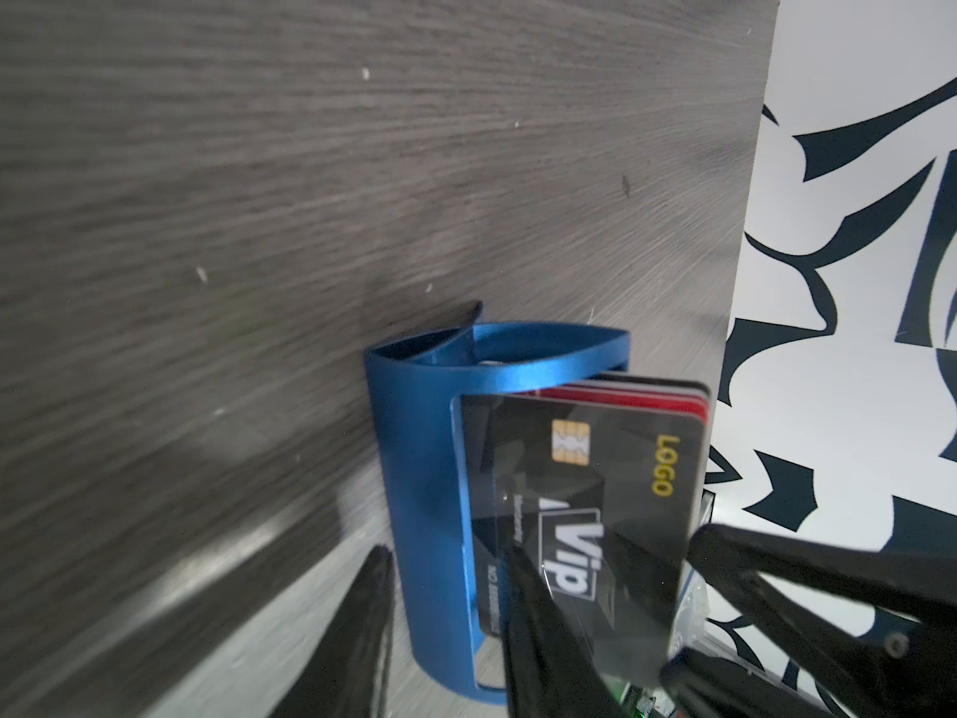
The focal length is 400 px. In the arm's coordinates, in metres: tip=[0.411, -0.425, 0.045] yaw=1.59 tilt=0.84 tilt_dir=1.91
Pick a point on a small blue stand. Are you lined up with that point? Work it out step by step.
Small blue stand: pixel (415, 466)
Going straight down, the gripper lands at: (415, 562)
Error right in the image ~ -0.002 m
Error up in the image ~ 0.025 m
Image right, in the arm's axes = (cos(yaw), sin(yaw)) = (cos(1.59), sin(1.59)) = (-0.019, 1.000)
Image up, in the arm's axes = (-sin(yaw), cos(yaw)) = (-1.000, -0.019)
Move = error right * image right + error up * image up = -0.002 * (-0.019, 1.000) + 0.025 * (-1.000, -0.019) = (-0.025, -0.002) m
Goal = tip + move = (0.411, -0.425) + (-0.025, -0.002) = (0.386, -0.427) m
Distance to move = sqrt((-0.025)**2 + (-0.002)**2) = 0.025 m
Lined up (within 0.02 m)? 0.025 >= 0.02, so no
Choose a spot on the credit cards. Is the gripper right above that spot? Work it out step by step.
Credit cards: pixel (588, 472)
Going straight down, the gripper lands at: (415, 562)
Error right in the image ~ 0.023 m
Error up in the image ~ 0.026 m
Image right, in the arm's axes = (cos(yaw), sin(yaw)) = (cos(1.59), sin(1.59)) = (-0.019, 1.000)
Image up, in the arm's axes = (-sin(yaw), cos(yaw)) = (-1.000, -0.019)
Move = error right * image right + error up * image up = 0.023 * (-0.019, 1.000) + 0.026 * (-1.000, -0.019) = (-0.026, 0.023) m
Goal = tip + move = (0.411, -0.425) + (-0.026, 0.023) = (0.385, -0.402) m
Distance to move = sqrt((-0.026)**2 + 0.023**2) = 0.035 m
Lined up (within 0.02 m)? 0.035 >= 0.02, so no
